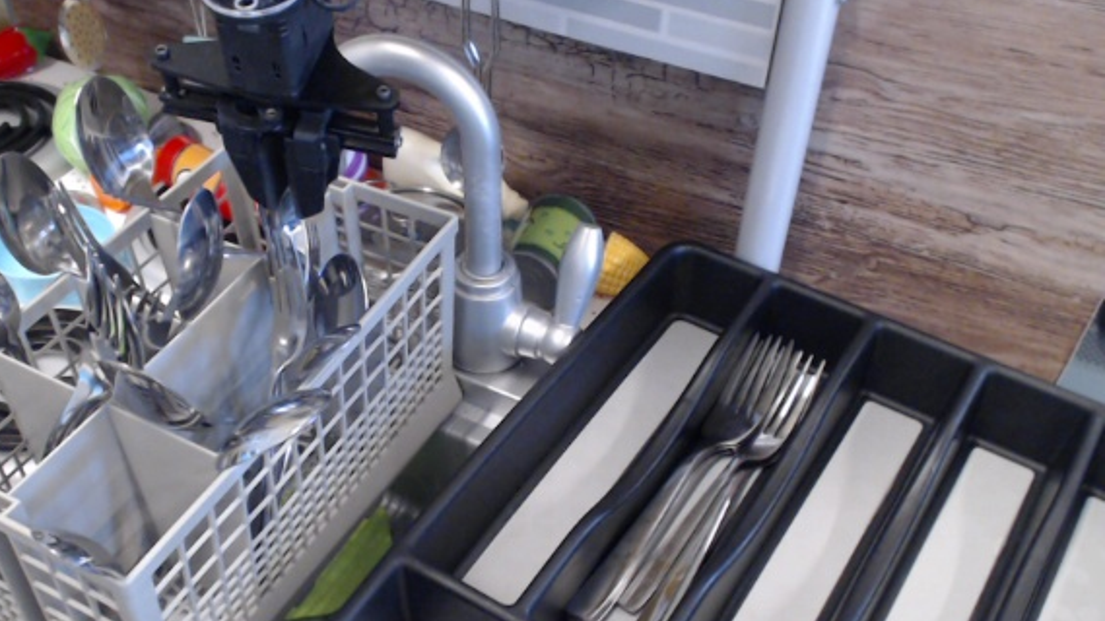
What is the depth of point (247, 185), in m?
0.504
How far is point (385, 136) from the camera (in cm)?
47.3
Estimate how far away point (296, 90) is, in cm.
45.4
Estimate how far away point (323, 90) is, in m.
0.461
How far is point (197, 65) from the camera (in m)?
0.468
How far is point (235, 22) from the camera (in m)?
0.419
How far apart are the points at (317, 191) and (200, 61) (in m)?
0.069
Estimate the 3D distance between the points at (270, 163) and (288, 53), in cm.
8.0
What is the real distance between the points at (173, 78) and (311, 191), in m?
0.070
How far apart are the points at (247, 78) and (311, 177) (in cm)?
5.1
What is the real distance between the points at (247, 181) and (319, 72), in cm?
6.2
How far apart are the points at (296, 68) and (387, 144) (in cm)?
4.8
